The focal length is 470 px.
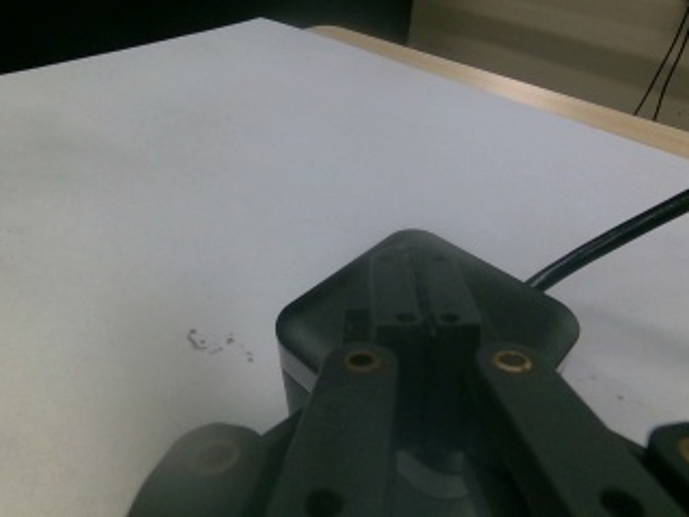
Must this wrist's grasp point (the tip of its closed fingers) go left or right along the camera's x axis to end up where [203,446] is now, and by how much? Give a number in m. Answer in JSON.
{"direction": "left", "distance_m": 0.031}

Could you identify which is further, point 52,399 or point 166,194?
point 166,194

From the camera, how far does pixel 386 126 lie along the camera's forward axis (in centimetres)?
33.3

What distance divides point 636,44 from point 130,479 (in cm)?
145.8

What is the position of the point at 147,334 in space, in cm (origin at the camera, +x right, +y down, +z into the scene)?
(-7.7, 3.0, 18.7)

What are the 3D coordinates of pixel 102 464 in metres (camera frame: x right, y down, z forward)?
(-0.075, 0.064, 0.148)

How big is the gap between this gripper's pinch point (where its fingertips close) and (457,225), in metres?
0.141

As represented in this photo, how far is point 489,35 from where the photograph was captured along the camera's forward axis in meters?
1.408

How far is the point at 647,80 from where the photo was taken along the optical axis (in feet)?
3.927

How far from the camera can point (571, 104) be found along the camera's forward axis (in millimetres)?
417

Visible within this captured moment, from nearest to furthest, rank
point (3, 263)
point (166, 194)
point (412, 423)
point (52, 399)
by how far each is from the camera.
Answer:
1. point (412, 423)
2. point (52, 399)
3. point (3, 263)
4. point (166, 194)

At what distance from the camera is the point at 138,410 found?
162mm

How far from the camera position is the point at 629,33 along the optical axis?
1.171 meters

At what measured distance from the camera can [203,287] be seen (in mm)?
208

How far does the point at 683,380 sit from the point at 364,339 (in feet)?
0.500

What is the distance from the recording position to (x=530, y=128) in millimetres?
330

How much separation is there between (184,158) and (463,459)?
10.52 inches

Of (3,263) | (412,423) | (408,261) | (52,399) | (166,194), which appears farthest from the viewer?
(166,194)

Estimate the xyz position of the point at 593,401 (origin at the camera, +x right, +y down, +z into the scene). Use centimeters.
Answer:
(8.9, 5.1, 16.2)

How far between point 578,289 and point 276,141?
20.8cm

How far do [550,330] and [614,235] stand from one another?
0.317 ft

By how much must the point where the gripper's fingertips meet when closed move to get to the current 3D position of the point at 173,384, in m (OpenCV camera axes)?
(-0.075, 0.039, 0.058)

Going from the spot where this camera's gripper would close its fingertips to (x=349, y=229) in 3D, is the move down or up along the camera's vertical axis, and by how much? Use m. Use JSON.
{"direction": "up", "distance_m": 0.021}

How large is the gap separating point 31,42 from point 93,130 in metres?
0.439

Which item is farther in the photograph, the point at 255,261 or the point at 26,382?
the point at 255,261

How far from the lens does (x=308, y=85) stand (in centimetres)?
39.1

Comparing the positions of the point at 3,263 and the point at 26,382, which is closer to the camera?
the point at 26,382
